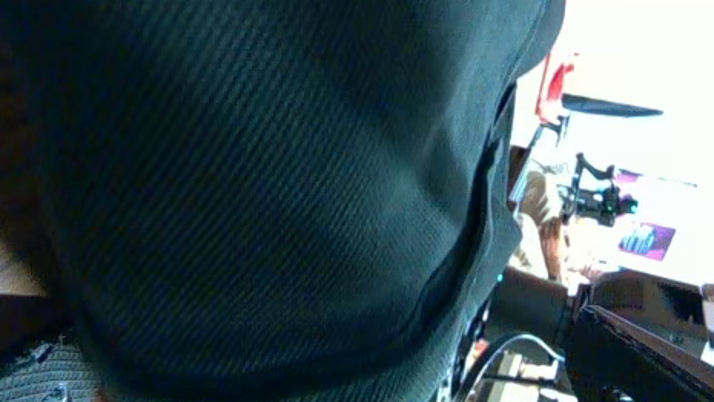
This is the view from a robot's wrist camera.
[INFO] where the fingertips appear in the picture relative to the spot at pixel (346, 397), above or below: above
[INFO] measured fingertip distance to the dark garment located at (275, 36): 65 mm
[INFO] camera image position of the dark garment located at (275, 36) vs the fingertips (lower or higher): higher
